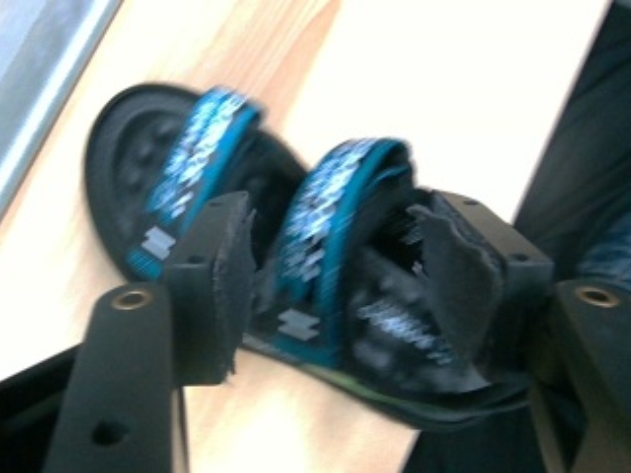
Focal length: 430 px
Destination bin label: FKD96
- What's the distance from my viewpoint to the point at (476,196)? Tell me briefly.
- Roughly 202 mm.
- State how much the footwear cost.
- The photo can't show what the footwear cost, so I can't tell.
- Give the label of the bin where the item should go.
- The destination bin label is FKD96.
- Given the black sandal at (328,265) and the point at (527,229), return the one farther from the camera. Answer in a sentence.
- The point at (527,229) is further.
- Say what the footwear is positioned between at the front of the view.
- It is between the two dark jaws of the gripper.
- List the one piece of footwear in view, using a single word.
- Sandal
